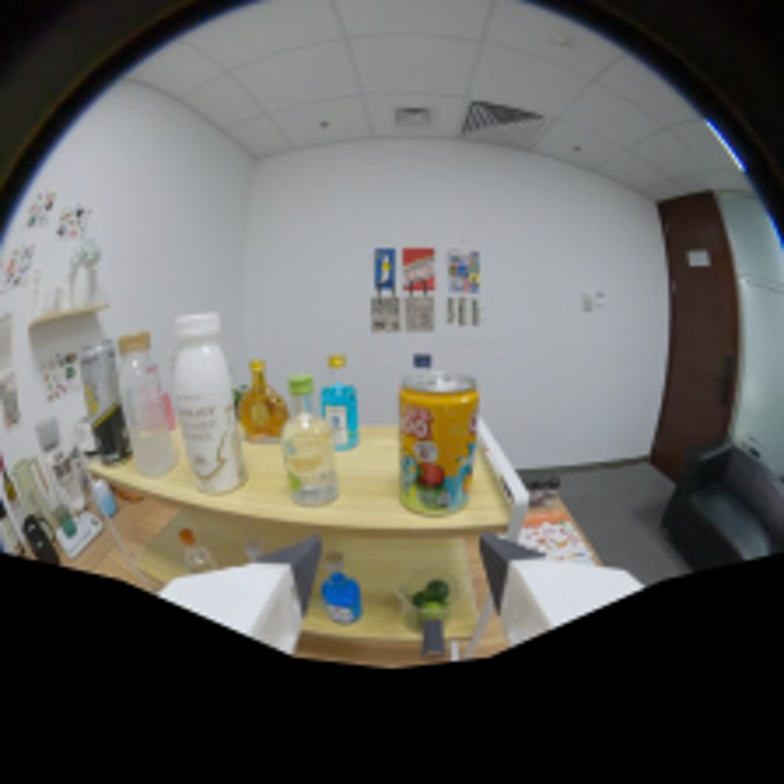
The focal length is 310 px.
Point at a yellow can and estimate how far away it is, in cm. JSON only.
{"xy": [439, 411], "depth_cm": 18.6}
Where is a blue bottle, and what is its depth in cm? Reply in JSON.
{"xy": [337, 397], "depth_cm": 30.4}
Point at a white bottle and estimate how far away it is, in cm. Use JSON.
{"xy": [201, 383], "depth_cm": 20.0}
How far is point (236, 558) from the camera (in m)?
0.342
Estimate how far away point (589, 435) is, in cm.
209.0
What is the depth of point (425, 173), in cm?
167.2
